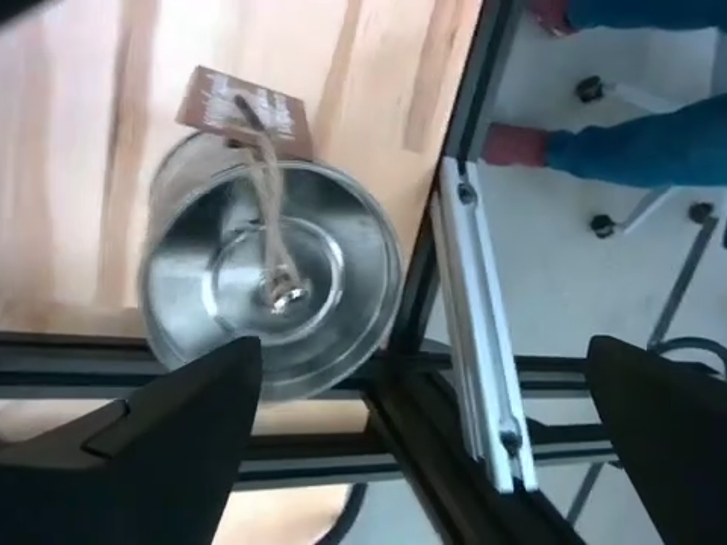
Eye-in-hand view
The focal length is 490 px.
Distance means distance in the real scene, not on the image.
distance pixel (x=539, y=244) to pixel (x=611, y=504):
133 centimeters.
measured depth of pixel (x=539, y=244):
133 centimeters.
pixel (x=439, y=488) camera depth:
19 centimeters.
range to pixel (x=499, y=217):
125 centimeters.
nearer item, pixel (x=512, y=268) vs pixel (x=703, y=258):
Pixel (x=512, y=268).
pixel (x=611, y=504) depth (from camera):
196 centimeters.
spatial distance pixel (x=512, y=268) to pixel (x=329, y=435):
114 centimeters.
